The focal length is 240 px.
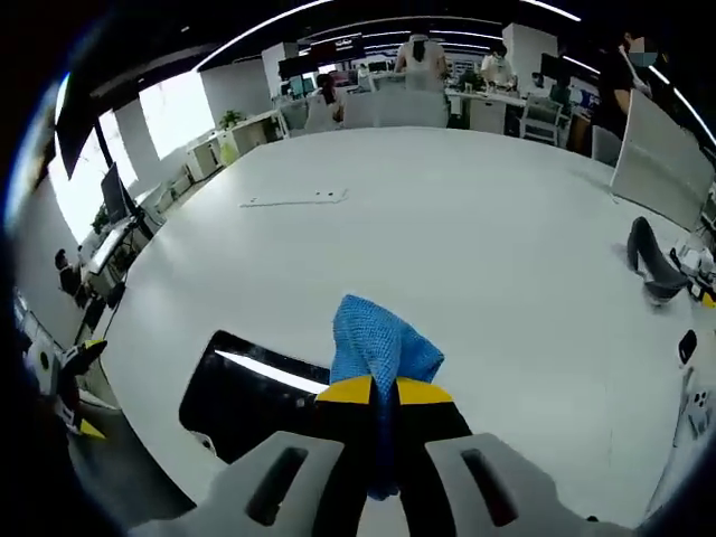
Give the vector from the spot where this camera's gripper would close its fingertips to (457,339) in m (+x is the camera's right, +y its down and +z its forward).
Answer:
(0.084, 0.019, 0.113)

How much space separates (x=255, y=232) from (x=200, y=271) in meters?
0.146

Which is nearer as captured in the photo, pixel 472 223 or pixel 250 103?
pixel 472 223

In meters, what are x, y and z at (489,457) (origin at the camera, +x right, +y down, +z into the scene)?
(0.034, 0.054, 0.046)

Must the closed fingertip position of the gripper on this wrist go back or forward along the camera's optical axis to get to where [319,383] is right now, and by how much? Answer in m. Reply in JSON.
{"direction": "forward", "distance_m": 0.095}

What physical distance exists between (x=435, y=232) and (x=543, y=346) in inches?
9.30

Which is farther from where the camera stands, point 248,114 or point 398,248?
point 248,114

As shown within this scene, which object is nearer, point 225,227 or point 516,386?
point 516,386

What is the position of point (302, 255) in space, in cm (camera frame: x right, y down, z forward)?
(-11.1, -2.7, 37.1)

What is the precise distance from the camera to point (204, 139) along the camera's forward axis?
337.1cm

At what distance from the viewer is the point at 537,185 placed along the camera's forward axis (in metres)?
0.443

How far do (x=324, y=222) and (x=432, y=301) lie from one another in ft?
0.828

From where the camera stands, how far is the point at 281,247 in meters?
0.393

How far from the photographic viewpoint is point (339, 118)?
182.8 cm

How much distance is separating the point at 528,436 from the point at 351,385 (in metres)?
0.209

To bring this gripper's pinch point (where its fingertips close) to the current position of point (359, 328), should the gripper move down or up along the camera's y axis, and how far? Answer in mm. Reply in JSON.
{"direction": "up", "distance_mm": 27}

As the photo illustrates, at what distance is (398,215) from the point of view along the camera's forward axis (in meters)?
0.408

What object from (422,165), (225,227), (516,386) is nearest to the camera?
(516,386)

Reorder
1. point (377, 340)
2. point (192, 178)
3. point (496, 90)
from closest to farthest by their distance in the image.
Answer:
point (377, 340), point (496, 90), point (192, 178)

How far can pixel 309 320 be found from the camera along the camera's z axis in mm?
285

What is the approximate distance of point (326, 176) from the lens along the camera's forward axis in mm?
575

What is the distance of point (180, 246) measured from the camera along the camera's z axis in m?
0.481

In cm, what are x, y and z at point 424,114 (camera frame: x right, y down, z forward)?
(22.3, -65.7, 80.4)

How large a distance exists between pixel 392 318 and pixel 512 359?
0.608ft

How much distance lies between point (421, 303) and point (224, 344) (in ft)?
0.885

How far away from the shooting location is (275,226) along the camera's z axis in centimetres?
44.6

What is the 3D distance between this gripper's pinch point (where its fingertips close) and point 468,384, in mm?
130
